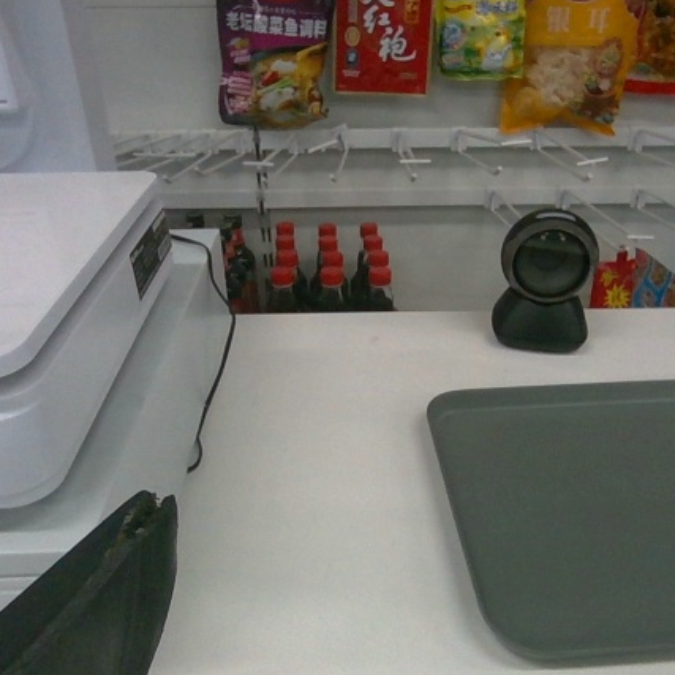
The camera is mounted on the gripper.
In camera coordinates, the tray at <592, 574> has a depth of 39.2 centimetres.
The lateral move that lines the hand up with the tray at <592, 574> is 13.1 centimetres right.
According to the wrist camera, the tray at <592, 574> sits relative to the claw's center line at 24.2 centimetres down.
